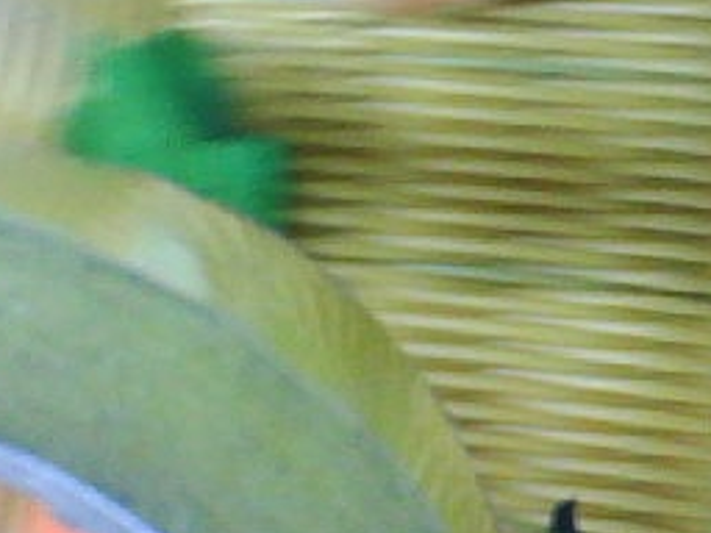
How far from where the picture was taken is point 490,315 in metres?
0.272

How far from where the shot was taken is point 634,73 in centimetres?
27.4

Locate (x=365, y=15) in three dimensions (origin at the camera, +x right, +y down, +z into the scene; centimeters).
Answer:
(0.2, -5.1, 27.8)

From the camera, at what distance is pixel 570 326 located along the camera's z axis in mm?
270

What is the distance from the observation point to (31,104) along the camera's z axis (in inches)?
10.05

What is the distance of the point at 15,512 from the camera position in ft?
0.830

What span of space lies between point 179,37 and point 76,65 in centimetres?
2.0

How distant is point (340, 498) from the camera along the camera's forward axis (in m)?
0.087

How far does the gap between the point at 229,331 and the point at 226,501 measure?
1.1 centimetres

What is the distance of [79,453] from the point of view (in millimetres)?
84

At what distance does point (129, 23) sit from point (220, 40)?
0.069ft

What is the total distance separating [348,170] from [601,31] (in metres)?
0.058

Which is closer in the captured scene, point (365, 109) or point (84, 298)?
point (84, 298)

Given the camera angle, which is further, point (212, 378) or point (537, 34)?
point (537, 34)

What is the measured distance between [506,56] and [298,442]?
0.657 ft

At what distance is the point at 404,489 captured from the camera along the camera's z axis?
3.50 inches

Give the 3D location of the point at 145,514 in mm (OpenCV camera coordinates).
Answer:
(-13, 15, 85)

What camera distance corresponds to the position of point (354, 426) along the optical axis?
0.088m

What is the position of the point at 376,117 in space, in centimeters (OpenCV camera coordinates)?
(0.4, -3.0, 27.7)

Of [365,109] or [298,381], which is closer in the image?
[298,381]
